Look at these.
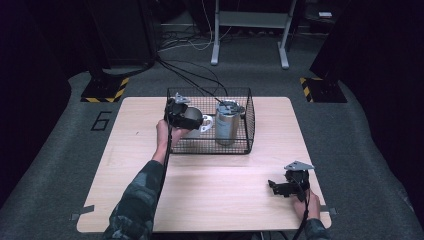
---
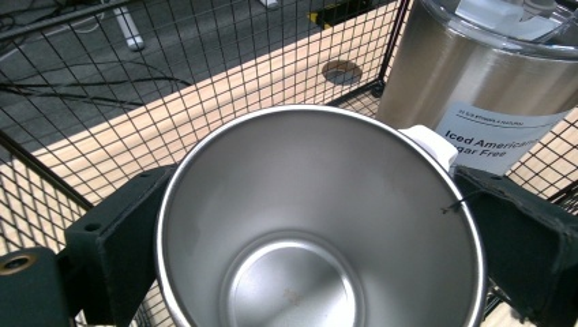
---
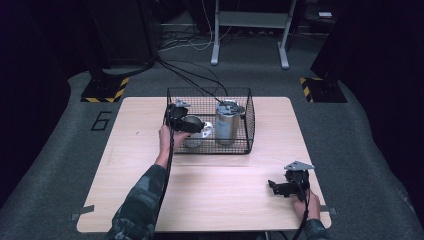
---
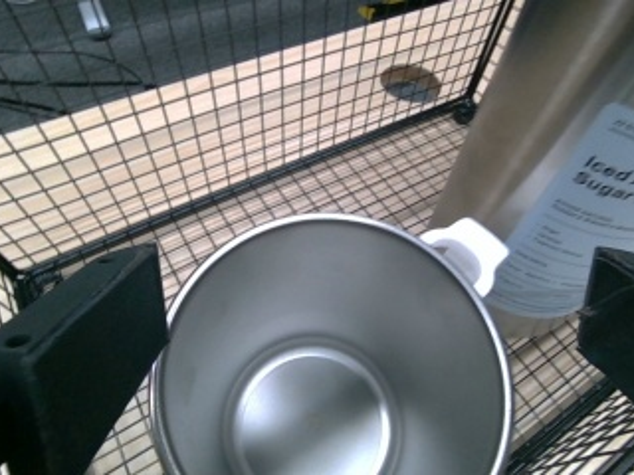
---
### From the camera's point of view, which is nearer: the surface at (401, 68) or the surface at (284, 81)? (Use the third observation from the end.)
Measured from the camera, the closer of the surface at (401, 68) and the surface at (284, 81) is the surface at (401, 68).

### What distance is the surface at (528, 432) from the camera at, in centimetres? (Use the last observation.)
Measured from the camera, the surface at (528, 432) is 19.7 cm away.

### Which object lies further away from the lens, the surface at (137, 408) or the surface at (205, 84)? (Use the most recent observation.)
Comparing the surface at (205, 84) and the surface at (137, 408), the more distant object is the surface at (205, 84).

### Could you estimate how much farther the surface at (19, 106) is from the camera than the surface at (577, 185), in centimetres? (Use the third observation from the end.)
The depth offset of the surface at (19, 106) relative to the surface at (577, 185) is 93.6 cm.

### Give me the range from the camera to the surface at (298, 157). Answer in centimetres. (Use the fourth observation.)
The depth of the surface at (298, 157) is 29.1 cm.

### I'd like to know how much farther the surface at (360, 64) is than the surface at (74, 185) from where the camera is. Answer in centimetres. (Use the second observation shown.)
Depth-wise, the surface at (360, 64) exceeds the surface at (74, 185) by 9.9 cm.

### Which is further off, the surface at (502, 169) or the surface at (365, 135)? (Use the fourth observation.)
In terms of distance to the camera, between the surface at (502, 169) and the surface at (365, 135) the larger belongs to the surface at (365, 135).

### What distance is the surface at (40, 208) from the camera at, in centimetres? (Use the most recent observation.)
The distance from the camera to the surface at (40, 208) is 26.1 cm.

